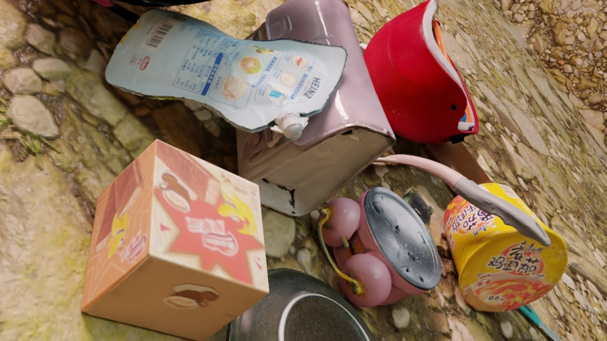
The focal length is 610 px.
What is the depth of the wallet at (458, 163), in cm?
99.7
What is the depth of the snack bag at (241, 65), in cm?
53.7
